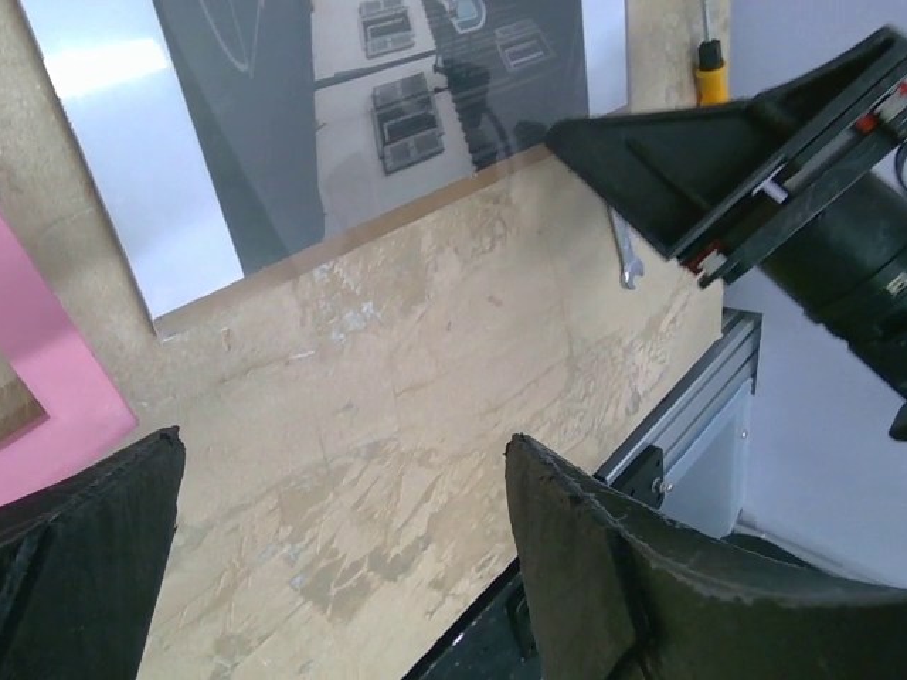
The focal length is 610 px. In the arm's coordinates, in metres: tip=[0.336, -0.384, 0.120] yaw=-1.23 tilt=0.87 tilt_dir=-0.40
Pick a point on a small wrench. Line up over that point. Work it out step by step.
Small wrench: at (629, 261)
Spot straight below the gripper: (181, 359)
Offset right in the image ~ 0.310 m
Offset up in the image ~ 0.018 m
Image right, in the arm's axes = (cos(yaw), sin(yaw)) = (cos(-1.23), sin(-1.23)) = (0.334, -0.942)
Image up, in the arm's axes = (-sin(yaw), cos(yaw)) = (0.942, 0.334)
Move = offset right * image right + offset up * image up = 0.310 * (0.334, -0.942) + 0.018 * (0.942, 0.334) = (0.120, -0.286) m
Goal = tip + move = (0.336, -0.384) + (0.120, -0.286) = (0.456, -0.670) m
Length of the move = sqrt(0.120**2 + (-0.286)**2) = 0.310 m
Lined up before moving (within 0.02 m)? 0.310 >= 0.02, so no
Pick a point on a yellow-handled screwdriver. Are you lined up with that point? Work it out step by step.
Yellow-handled screwdriver: at (712, 67)
Spot straight below the gripper: (181, 359)
Offset right in the image ~ 0.361 m
Offset up in the image ~ 0.145 m
Image right, in the arm's axes = (cos(yaw), sin(yaw)) = (cos(-1.23), sin(-1.23)) = (0.334, -0.942)
Image up, in the arm's axes = (-sin(yaw), cos(yaw)) = (0.942, 0.334)
Move = offset right * image right + offset up * image up = 0.361 * (0.334, -0.942) + 0.145 * (0.942, 0.334) = (0.257, -0.292) m
Goal = tip + move = (0.336, -0.384) + (0.257, -0.292) = (0.593, -0.676) m
Length of the move = sqrt(0.257**2 + (-0.292)**2) = 0.389 m
Lined up (within 0.02 m)? 0.389 >= 0.02, so no
